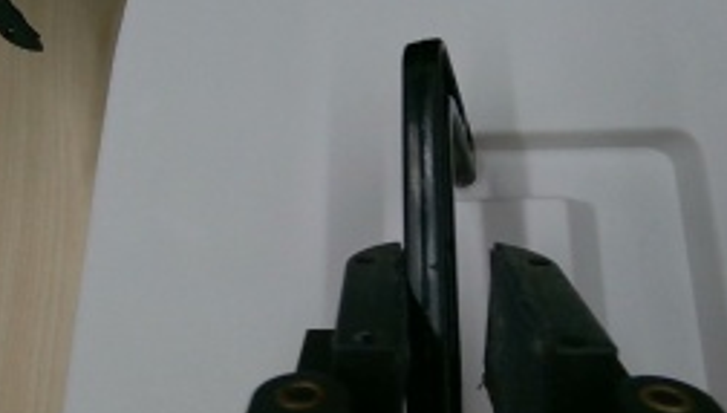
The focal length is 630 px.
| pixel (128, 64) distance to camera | 16.5 centimetres |
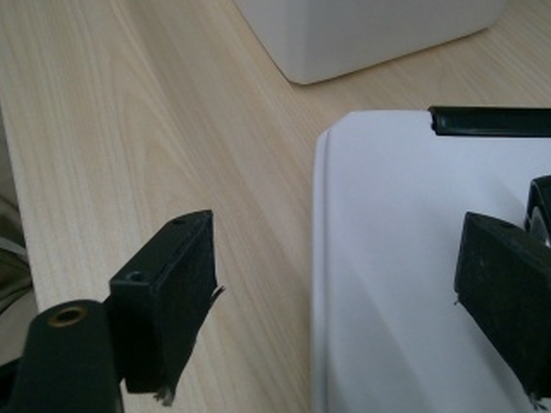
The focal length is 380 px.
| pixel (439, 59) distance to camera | 23.7 centimetres |
